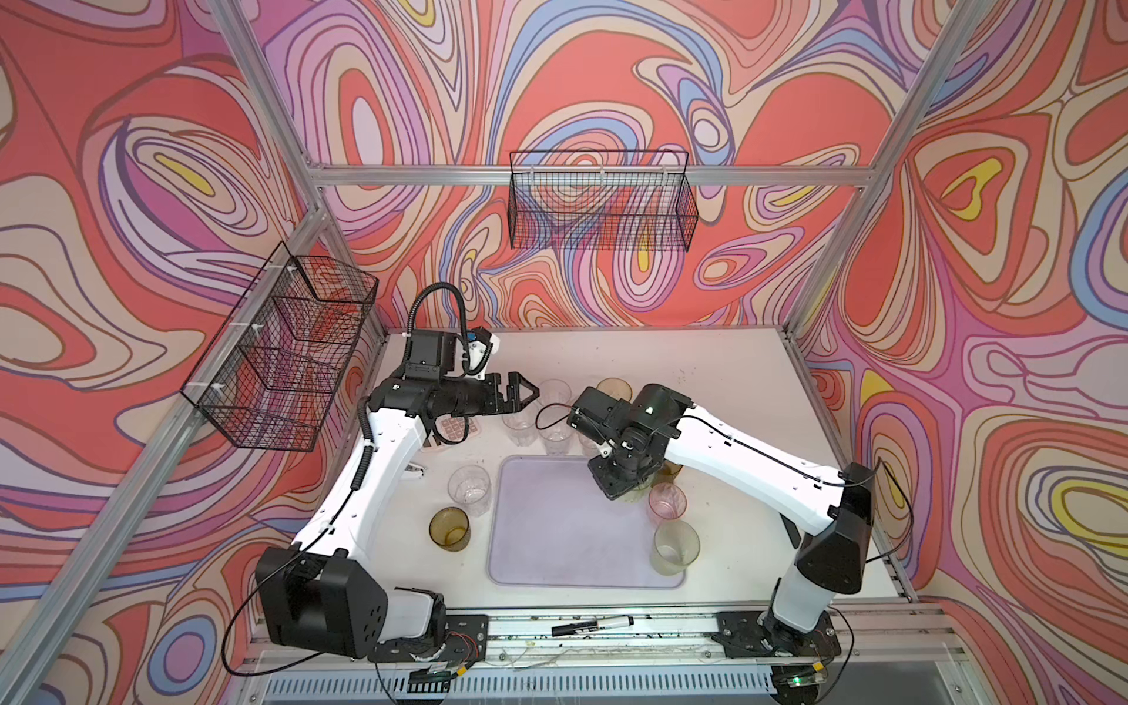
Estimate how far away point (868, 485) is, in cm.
44.6
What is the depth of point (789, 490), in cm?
45.1
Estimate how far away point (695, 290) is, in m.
1.177
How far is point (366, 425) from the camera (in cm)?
50.1
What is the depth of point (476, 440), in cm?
100.5
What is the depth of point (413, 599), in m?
0.612
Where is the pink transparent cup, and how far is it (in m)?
(668, 500), 0.891 m
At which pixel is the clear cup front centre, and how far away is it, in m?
(576, 553), 0.841 m
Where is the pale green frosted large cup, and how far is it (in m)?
(675, 544), 0.837 m
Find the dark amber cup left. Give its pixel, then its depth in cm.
(450, 529), 85.7 cm
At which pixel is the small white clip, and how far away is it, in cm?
(415, 472), 93.5 cm
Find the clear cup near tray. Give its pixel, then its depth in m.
(470, 486), 0.916 m
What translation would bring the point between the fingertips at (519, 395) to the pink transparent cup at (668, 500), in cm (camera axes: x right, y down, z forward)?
29.6, 22.4, 10.6
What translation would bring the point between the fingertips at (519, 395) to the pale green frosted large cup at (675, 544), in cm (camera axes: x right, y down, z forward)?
29.8, 29.4, 5.2
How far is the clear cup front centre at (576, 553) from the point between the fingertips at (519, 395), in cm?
33.4
